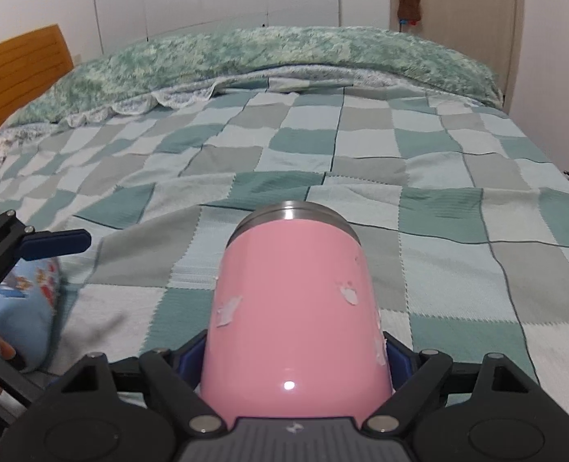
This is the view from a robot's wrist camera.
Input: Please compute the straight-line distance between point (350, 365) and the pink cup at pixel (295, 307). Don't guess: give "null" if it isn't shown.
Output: 2.6 centimetres
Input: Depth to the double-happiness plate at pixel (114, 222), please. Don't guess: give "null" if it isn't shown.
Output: null
